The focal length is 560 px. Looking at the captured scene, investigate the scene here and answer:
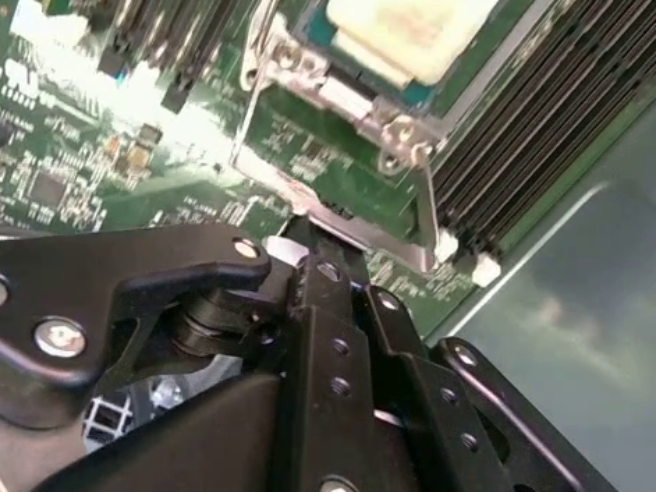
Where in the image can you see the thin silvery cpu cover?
(329, 85)

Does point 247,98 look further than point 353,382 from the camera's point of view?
Yes

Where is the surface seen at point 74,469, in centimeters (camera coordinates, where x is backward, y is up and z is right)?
(-5.8, -2.5, -2.8)

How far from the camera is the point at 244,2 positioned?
168 millimetres

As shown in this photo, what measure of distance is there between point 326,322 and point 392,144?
106mm

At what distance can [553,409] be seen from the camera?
173 mm

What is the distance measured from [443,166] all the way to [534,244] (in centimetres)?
4.9

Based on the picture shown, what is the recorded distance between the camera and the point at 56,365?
0.205 feet

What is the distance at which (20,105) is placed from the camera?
17.8 cm

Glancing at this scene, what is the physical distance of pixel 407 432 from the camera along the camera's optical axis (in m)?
0.090

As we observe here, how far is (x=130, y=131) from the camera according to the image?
0.186 meters

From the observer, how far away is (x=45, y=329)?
66mm

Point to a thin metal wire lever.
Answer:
[248,116]

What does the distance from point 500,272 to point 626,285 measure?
5.4 cm

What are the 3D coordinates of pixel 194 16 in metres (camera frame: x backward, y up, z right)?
(-0.168, 0.070, -0.041)

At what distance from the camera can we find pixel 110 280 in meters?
0.082

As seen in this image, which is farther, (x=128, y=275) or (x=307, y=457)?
(x=128, y=275)

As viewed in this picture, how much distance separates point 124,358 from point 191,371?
0.62 inches

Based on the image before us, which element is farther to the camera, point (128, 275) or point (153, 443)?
point (128, 275)
